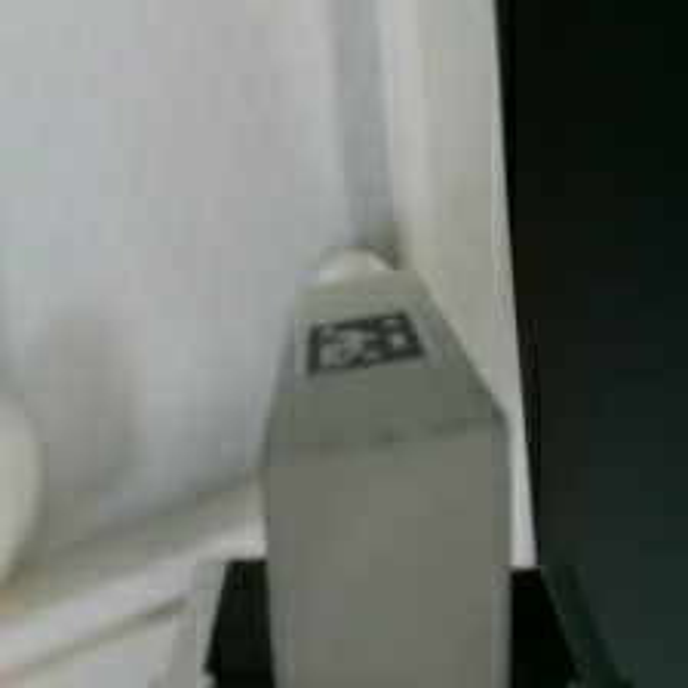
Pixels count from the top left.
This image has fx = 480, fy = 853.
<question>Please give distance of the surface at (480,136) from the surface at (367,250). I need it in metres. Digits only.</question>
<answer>0.042</answer>
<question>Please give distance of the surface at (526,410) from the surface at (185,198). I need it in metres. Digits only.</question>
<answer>0.121</answer>
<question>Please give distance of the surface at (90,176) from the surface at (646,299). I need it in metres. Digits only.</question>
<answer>0.186</answer>
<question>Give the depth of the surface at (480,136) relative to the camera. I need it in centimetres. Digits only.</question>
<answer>13.4</answer>
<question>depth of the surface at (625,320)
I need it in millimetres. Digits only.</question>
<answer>172</answer>
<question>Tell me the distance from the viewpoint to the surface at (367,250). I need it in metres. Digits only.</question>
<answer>0.158</answer>
